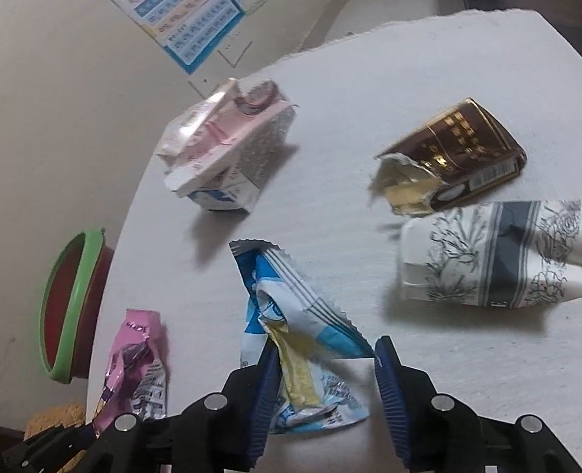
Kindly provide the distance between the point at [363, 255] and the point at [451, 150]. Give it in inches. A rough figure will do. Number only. 3
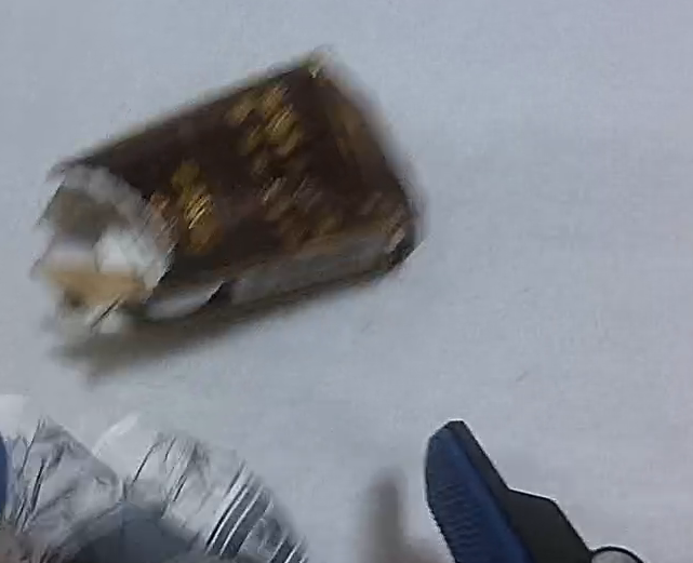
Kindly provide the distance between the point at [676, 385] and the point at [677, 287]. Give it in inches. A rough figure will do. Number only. 1
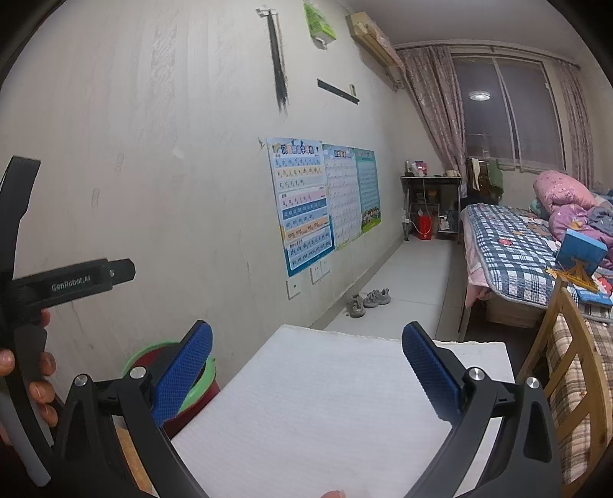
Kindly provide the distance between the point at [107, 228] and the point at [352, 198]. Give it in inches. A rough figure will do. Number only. 52
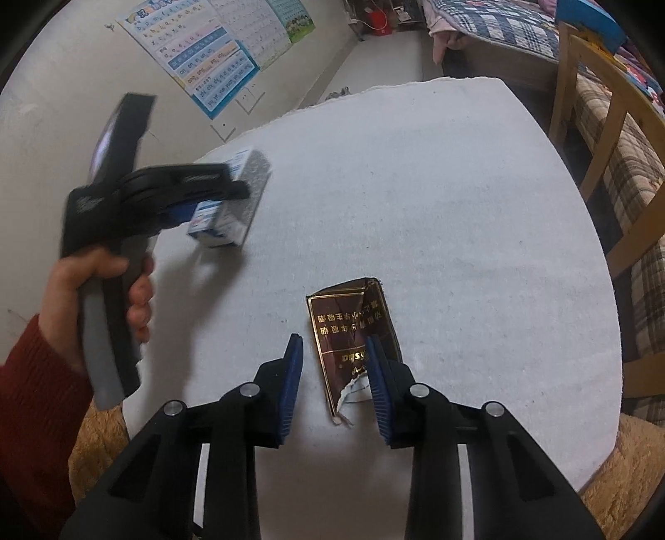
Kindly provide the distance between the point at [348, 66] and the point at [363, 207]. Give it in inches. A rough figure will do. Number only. 70
